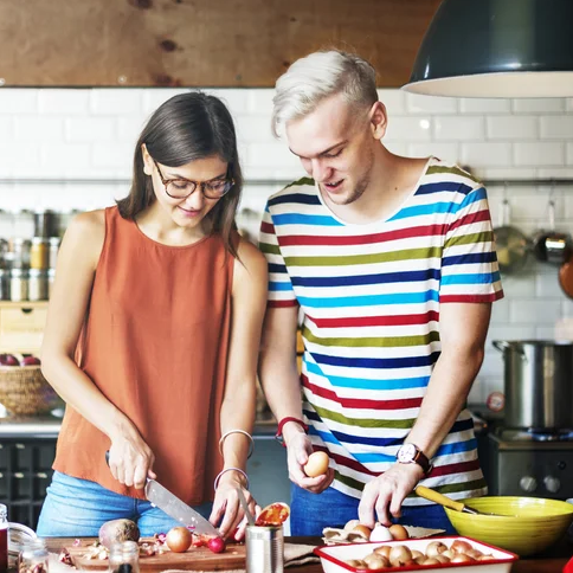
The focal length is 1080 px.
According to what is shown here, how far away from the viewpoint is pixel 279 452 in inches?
181

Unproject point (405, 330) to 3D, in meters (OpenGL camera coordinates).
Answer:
(0.30, -0.11, -2.73)

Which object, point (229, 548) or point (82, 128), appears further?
point (82, 128)

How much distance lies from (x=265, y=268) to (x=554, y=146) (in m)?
2.90

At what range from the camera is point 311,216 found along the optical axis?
2867mm

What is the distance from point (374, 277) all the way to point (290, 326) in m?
0.31

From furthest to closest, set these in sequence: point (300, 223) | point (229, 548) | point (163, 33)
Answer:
point (163, 33), point (300, 223), point (229, 548)

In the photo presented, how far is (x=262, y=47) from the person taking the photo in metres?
5.32

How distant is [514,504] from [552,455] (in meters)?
2.04

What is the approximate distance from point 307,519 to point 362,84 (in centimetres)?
113

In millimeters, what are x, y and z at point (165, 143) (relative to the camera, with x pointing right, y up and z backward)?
(-304, 358, -2710)

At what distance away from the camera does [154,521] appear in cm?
264

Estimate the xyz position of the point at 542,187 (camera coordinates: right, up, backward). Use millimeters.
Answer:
(1270, 489, -5389)

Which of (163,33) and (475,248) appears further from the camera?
(163,33)

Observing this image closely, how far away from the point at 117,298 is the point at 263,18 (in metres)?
2.93

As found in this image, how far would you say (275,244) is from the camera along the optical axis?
9.64 ft

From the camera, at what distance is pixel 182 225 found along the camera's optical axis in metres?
2.78

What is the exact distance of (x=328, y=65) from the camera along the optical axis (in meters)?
2.65

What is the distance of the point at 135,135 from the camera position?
5.34m

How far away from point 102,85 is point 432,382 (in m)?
3.18

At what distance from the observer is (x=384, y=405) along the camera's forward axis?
8.99 ft

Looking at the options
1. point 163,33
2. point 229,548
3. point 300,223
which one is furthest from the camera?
point 163,33

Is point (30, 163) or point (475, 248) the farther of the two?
point (30, 163)
